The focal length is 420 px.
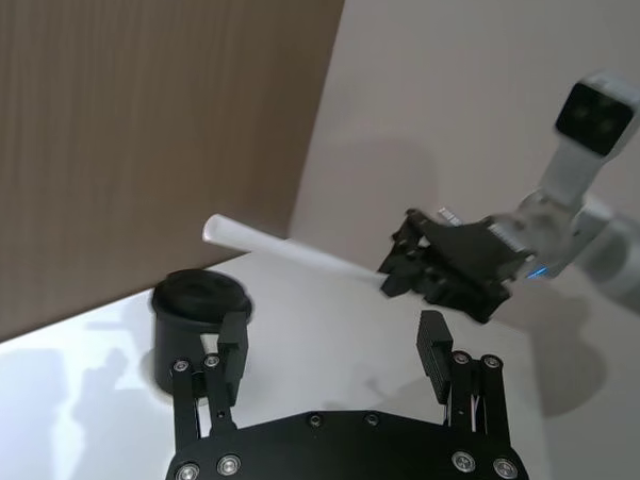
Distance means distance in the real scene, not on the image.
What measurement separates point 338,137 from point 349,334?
15.71 inches

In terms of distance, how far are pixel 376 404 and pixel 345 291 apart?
0.785 ft

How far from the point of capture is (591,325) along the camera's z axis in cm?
65.5

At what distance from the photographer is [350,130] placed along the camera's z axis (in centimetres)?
76.6

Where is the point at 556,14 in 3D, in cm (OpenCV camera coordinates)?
(33.6, -32.2, 59.0)

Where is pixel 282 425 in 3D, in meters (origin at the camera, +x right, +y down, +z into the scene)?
(-0.012, 0.058, 0.130)

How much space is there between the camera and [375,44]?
718 millimetres

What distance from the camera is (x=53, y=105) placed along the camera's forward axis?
1.119 feet

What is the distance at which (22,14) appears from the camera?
30.1 centimetres

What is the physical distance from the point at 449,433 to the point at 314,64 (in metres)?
0.65

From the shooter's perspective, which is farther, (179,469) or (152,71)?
(152,71)

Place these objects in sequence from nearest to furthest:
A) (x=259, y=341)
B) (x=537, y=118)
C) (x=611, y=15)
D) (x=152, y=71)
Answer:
(x=152, y=71), (x=259, y=341), (x=611, y=15), (x=537, y=118)

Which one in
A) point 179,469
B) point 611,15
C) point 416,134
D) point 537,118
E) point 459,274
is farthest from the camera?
point 416,134

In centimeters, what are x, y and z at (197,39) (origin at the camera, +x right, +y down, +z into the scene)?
(-13.3, -21.7, 44.9)

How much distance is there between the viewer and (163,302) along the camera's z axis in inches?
14.20

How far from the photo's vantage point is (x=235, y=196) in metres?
0.61

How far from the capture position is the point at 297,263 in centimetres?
69.3

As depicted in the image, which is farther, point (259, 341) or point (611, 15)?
point (611, 15)

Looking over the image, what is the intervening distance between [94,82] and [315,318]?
1.170ft

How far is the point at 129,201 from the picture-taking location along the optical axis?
1.454 ft

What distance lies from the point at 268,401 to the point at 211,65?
1.217ft

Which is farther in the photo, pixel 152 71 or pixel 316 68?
pixel 316 68

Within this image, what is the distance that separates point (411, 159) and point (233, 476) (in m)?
0.69
